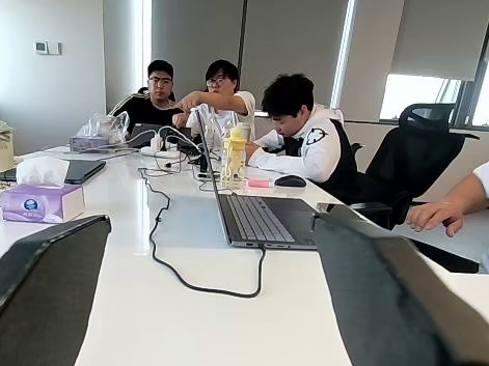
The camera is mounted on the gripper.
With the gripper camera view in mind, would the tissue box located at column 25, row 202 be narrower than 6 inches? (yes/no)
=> yes
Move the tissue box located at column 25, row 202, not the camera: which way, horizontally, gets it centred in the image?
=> right
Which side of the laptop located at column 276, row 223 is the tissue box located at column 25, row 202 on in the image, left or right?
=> left
